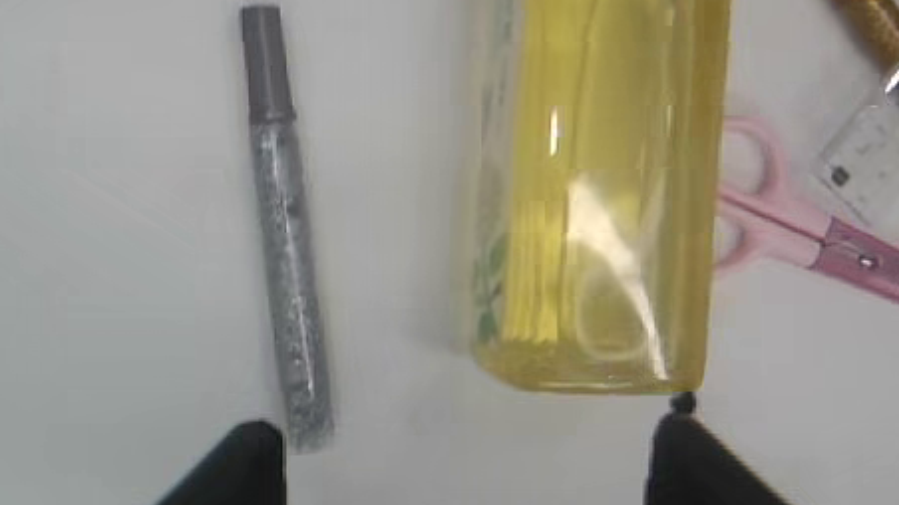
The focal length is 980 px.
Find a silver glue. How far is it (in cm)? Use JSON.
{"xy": [285, 227], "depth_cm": 28.0}
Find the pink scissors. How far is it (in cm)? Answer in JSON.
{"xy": [848, 255], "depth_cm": 31.6}
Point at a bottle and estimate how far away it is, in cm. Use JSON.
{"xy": [609, 128], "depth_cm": 24.9}
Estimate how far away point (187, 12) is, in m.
0.284
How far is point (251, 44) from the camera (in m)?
0.277
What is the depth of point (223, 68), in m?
0.286
